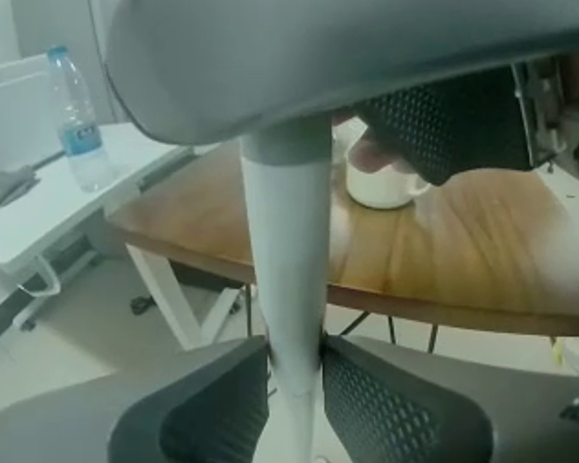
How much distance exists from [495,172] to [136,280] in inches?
57.52

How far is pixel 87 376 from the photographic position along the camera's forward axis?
0.88 metres

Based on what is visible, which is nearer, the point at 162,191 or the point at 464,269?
the point at 464,269

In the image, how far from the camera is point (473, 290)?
209mm

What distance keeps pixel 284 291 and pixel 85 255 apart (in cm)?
173.1

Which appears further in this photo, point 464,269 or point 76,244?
point 76,244

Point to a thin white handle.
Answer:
[284, 266]

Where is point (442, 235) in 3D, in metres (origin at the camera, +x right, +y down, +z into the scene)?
(0.160, 0.007, 0.268)

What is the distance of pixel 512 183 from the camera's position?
33.3 centimetres

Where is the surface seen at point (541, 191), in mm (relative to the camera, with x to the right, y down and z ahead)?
(359, -46, 309)

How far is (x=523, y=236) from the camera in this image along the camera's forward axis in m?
0.25

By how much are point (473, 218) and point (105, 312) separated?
1409mm

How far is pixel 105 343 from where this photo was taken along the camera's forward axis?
1.00 metres

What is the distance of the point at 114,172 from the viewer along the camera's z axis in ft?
1.43

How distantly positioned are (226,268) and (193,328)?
27.32 inches

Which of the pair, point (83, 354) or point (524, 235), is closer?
point (524, 235)

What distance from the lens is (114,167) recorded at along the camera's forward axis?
1.507 ft

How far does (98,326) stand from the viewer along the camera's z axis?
1.07m
